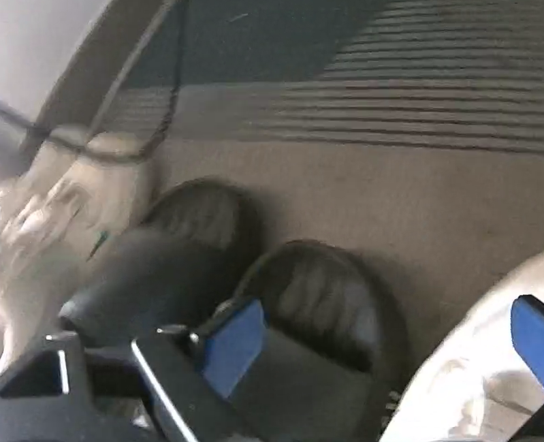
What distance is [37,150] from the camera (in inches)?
22.68

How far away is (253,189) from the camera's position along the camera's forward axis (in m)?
0.44

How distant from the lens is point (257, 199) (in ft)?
1.40

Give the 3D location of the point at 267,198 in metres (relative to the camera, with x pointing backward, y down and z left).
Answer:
(-0.422, -0.019, 0.004)

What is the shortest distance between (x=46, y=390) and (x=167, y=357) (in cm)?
2.5

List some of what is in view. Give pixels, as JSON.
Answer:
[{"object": "black slide sandal", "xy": [310, 307]}, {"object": "pale laced shoe", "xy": [52, 226]}]

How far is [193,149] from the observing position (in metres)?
0.51

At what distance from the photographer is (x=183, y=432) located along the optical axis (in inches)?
2.75

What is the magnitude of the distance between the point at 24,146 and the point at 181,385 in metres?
0.57

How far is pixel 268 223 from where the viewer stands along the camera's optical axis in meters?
0.41

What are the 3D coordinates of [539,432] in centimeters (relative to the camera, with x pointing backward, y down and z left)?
(-5.8, 3.0, -3.5)

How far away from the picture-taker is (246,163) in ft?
1.50

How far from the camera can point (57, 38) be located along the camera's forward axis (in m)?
0.58
